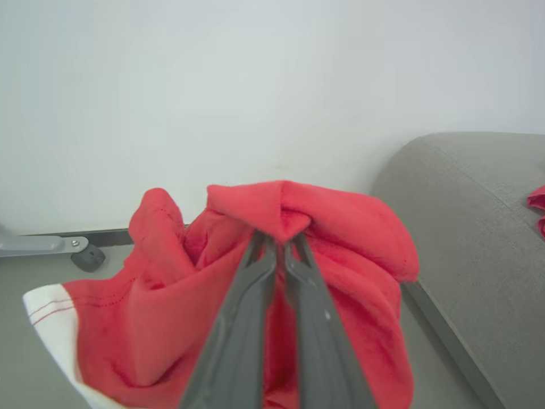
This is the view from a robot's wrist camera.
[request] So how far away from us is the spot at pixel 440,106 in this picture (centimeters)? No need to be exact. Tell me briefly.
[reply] The z-distance from the camera to the spot at pixel 440,106 is 64cm.
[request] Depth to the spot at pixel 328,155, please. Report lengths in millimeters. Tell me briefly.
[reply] Along the camera's viewing axis, the spot at pixel 328,155 is 660mm out.
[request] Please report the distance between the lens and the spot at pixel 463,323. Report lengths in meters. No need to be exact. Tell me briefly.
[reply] From the lens, the spot at pixel 463,323 is about 0.45m away.
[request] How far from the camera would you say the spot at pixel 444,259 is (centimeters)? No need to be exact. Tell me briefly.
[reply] The depth of the spot at pixel 444,259 is 49cm.
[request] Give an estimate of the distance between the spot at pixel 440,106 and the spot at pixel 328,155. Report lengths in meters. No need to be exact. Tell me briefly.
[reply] distance from the spot at pixel 440,106 to the spot at pixel 328,155 is roughly 0.28m
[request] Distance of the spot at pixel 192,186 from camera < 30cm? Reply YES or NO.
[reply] NO.
